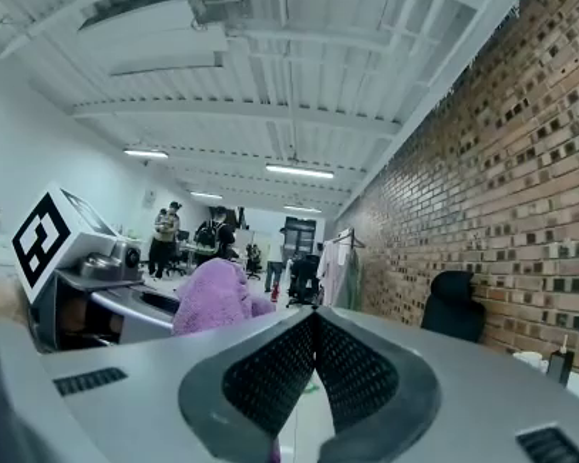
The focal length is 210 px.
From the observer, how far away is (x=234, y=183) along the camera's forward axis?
5.018m

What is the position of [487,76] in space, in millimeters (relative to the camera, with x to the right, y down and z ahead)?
(1128, -864, 736)

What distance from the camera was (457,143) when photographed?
3.606 ft

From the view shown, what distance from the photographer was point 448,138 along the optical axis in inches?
46.99

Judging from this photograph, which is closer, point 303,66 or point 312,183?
point 303,66

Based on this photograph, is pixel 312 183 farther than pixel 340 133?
Yes

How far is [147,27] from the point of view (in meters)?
1.081

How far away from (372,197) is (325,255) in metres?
1.178

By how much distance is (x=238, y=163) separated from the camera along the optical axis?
14.305 ft

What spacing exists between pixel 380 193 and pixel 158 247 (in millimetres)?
4728

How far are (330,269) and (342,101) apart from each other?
2.230m

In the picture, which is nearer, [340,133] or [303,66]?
[303,66]

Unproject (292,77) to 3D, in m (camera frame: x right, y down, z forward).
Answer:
(-0.002, -1.649, 1.978)

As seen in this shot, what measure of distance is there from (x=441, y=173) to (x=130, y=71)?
128.47 inches

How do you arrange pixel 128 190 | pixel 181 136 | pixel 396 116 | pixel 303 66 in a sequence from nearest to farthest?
pixel 303 66
pixel 396 116
pixel 181 136
pixel 128 190

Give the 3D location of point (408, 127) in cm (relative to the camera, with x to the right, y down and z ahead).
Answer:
(124.4, -107.0, 187.6)

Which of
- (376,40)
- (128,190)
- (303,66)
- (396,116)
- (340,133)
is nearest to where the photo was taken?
(376,40)

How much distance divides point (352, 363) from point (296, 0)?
6.558 ft

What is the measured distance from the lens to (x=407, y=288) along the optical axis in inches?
66.36

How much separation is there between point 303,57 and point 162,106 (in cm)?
229.3

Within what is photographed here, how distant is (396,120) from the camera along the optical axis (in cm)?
229.9

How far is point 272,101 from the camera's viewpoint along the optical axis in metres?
2.457

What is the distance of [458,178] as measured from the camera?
109.5 cm
